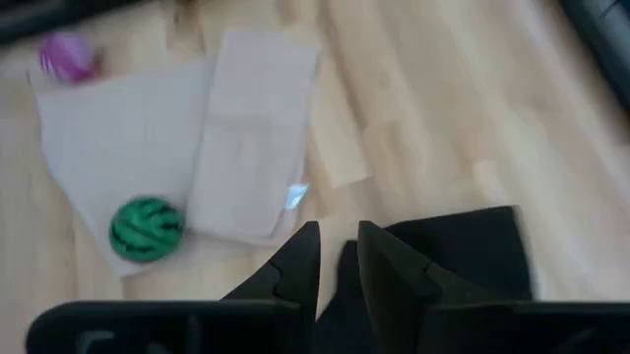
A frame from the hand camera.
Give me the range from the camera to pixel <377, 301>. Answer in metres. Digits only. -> 0.09
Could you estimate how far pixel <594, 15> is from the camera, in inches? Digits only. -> 13
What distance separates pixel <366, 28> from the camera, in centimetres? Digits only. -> 37
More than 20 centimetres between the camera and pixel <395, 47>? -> yes
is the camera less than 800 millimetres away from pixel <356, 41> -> yes
